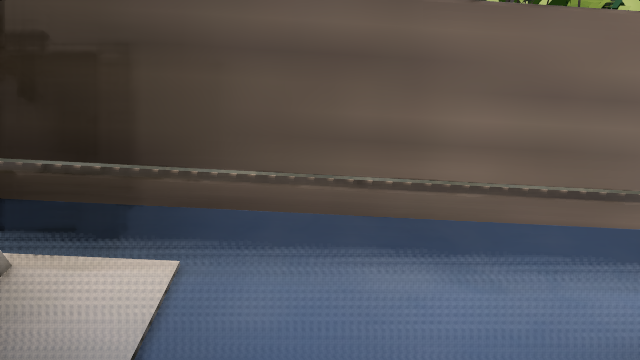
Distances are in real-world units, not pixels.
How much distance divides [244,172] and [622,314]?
2.253 metres

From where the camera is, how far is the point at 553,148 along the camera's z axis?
0.326 metres

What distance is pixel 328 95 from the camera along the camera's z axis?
306mm

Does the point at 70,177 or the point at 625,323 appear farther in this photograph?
the point at 70,177

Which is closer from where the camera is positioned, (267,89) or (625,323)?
(625,323)

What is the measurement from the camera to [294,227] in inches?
10.31

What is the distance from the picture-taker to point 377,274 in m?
0.224

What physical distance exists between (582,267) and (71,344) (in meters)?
0.271

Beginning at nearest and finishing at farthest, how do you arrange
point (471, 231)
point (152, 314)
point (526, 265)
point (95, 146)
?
1. point (152, 314)
2. point (526, 265)
3. point (471, 231)
4. point (95, 146)

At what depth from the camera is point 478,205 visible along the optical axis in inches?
13.73

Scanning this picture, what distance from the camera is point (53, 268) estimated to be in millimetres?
207

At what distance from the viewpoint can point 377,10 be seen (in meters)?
0.281

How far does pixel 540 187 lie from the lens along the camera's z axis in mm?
2435

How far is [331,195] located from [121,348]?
20.8 cm

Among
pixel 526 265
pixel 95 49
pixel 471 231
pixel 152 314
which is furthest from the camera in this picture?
pixel 95 49

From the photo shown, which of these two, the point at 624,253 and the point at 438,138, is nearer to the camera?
the point at 624,253

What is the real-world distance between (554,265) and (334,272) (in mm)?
134

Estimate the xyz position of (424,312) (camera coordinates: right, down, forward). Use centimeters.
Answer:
(5.2, 6.6, 19.9)

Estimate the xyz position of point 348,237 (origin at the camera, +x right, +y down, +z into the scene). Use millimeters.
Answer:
(18, 36, 255)

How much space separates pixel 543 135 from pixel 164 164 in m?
0.307

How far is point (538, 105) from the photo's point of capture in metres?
0.311

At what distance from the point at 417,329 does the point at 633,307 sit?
121mm

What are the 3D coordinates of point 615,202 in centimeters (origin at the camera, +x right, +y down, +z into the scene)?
(25.6, 2.0, 34.9)
